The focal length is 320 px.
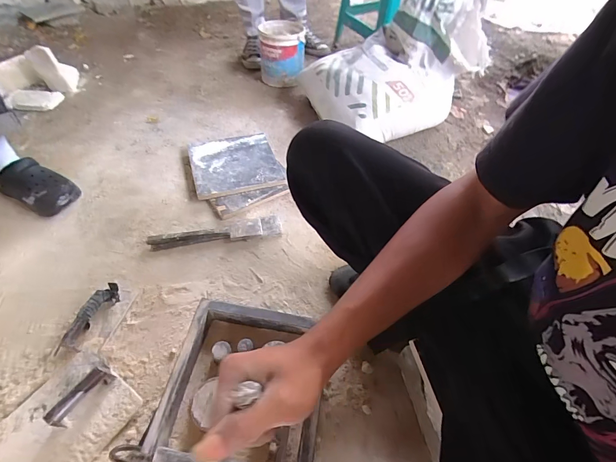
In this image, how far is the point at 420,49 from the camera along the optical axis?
0.984m

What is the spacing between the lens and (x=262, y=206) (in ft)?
2.902

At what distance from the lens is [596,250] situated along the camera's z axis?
21.7 centimetres

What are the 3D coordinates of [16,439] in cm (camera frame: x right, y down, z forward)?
(-48.1, 34.4, 52.9)

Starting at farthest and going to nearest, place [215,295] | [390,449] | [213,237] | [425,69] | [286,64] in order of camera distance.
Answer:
[286,64], [425,69], [213,237], [215,295], [390,449]

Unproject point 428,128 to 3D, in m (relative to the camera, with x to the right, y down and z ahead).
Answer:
(0.420, -0.358, 1.120)

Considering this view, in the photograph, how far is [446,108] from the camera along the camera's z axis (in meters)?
1.134

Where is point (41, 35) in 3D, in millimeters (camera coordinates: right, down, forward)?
(-1121, -821, 1351)

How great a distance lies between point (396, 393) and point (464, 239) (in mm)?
419

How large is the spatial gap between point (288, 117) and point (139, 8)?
44.57 inches

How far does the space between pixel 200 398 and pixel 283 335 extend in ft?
0.560

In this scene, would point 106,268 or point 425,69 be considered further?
point 425,69

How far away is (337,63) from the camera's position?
3.368 feet

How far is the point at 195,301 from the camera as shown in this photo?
714mm

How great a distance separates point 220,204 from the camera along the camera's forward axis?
2.807 ft

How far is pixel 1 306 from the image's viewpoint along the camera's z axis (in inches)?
26.32

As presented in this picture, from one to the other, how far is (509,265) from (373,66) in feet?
2.718

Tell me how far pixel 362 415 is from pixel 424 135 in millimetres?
907

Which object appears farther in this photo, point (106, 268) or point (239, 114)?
point (239, 114)

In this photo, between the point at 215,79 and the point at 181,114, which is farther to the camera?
the point at 215,79

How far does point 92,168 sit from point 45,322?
0.450 metres

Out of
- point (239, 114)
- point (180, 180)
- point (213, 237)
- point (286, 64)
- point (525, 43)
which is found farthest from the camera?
point (525, 43)

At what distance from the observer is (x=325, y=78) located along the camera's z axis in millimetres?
1035
